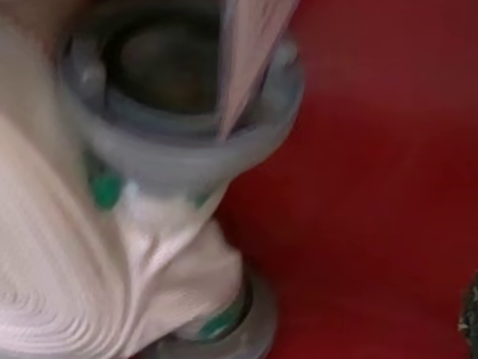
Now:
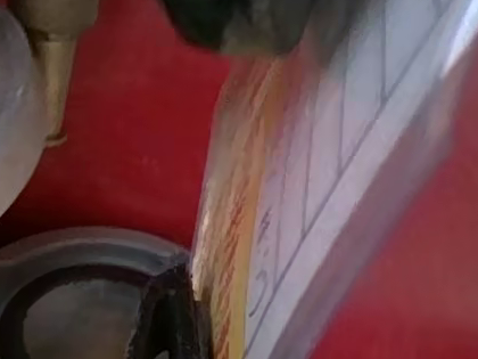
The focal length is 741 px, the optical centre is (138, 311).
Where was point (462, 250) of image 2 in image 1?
[474, 9]
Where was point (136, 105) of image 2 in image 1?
out of view
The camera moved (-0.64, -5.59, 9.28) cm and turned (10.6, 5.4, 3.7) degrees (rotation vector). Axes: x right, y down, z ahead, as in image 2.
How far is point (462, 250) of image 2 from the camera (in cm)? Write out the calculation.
Match in image 1: (474, 9)
Lens distortion: small
Corrected for the turn = (474, 9) rotated by (-10.6, -5.4, -3.7) degrees = (363, 150)
Disparity in y = 150 - 250 = -100 px
Pixels from centre = 150 - 311 = -161 px
Depth = (focal length * move down - pixels from centre * move ahead) / disparity = (741 * (-5.59) - (-161) * 9.28) / (-100) = (-4142.19 - (-1494.08)) / (-100) = -2648.11 / (-100) = 26.5 cm
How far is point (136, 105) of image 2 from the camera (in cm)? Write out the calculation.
Match in image 1: out of view, so can't triangulate
Depth by eye: about 24.8 cm
